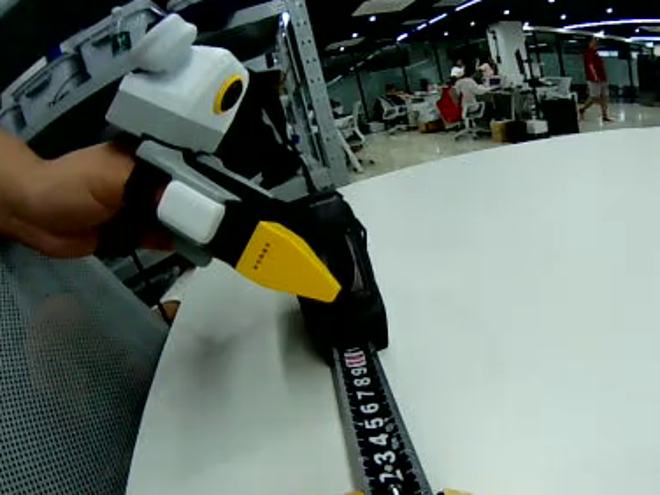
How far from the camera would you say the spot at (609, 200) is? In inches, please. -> 11.9 in
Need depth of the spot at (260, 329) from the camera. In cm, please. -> 27.1 cm
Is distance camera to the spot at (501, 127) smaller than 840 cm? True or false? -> true
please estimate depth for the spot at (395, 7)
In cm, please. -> 499.4 cm
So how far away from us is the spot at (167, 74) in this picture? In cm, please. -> 17.3 cm
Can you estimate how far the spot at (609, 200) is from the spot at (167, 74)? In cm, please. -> 39.4 cm
